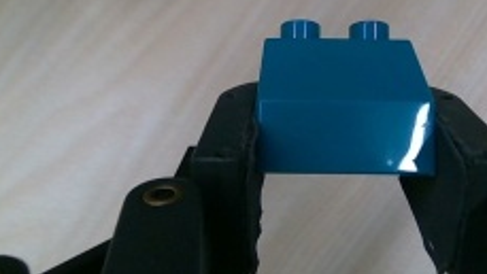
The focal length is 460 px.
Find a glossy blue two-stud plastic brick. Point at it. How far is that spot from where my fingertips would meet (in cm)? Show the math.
Where the fingertips would meet: at (334, 130), depth ≈ 11.4 cm
Glossy blue two-stud plastic brick: at (347, 115), depth ≈ 8.6 cm
Forward = object depth - fingertip depth = 8.6 - 11.4 = -2.8 cm
Right of the fingertips ≈ 0.0 cm
Down from the fingertips ≈ -0.5 cm
Distance = √(forward² + right² + down²) = √((-2.8)² + 0.0² + (-0.5)²) = 2.8 cm
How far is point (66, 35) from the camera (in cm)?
19.6
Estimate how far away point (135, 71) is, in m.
0.19
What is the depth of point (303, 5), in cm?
19.0
